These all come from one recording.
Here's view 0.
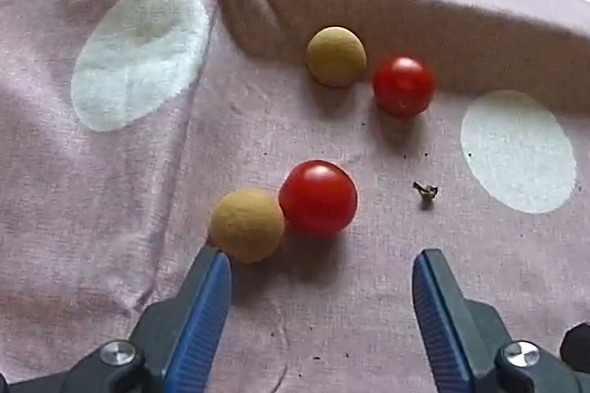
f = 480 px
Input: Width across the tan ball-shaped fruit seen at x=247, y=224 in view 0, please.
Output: about 27 mm
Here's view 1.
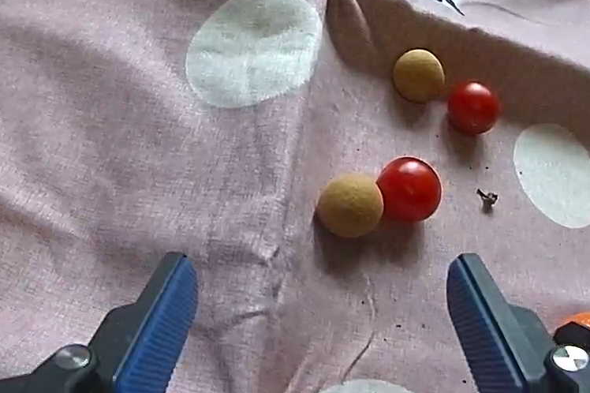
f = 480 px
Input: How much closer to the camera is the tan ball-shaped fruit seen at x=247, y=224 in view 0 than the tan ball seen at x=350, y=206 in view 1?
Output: 27 mm
